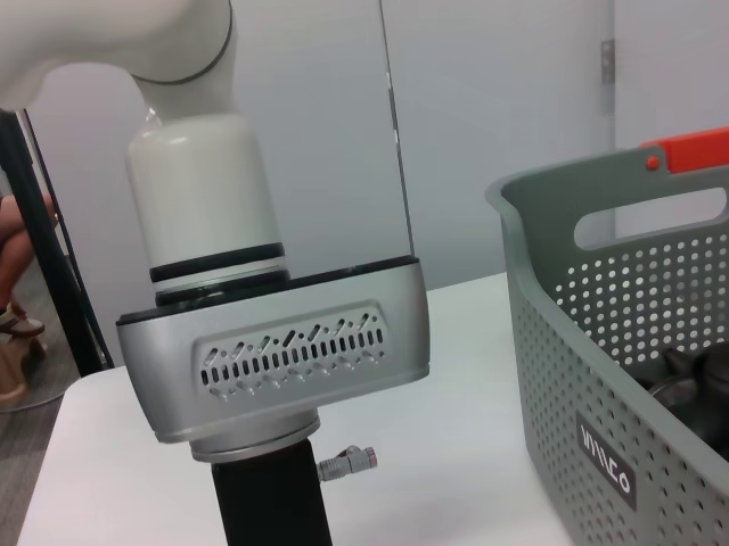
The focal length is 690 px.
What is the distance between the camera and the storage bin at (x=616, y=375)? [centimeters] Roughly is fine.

28 centimeters

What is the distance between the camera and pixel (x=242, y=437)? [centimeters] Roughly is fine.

27 centimeters

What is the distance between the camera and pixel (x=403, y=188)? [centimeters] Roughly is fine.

78 centimeters

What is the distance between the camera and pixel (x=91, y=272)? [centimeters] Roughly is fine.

79 centimeters

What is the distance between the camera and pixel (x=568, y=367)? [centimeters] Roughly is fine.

34 centimeters

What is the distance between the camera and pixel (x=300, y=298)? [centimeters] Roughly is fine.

26 centimeters

